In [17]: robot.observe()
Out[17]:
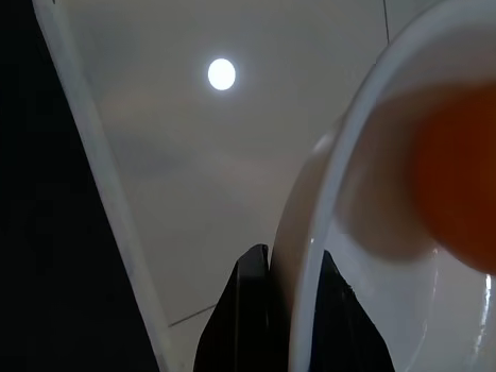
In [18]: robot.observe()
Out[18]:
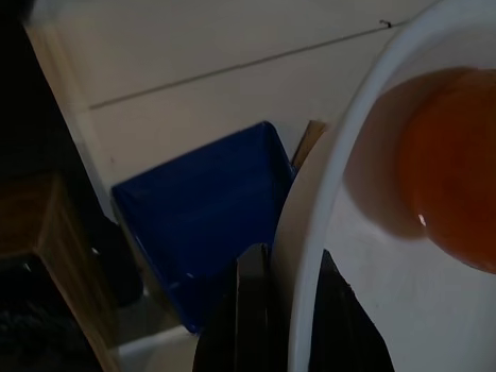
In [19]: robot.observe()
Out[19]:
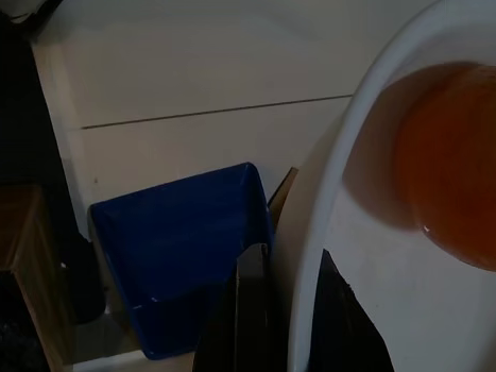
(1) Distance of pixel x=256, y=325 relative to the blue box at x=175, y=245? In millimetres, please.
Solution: 770
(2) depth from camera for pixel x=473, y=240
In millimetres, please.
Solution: 116
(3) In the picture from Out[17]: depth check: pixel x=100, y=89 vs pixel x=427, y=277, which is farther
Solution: pixel x=100, y=89
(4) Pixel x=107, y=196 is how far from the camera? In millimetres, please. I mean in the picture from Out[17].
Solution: 609
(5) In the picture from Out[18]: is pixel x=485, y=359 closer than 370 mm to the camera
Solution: yes
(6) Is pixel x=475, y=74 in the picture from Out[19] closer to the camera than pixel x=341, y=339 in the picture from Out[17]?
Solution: no
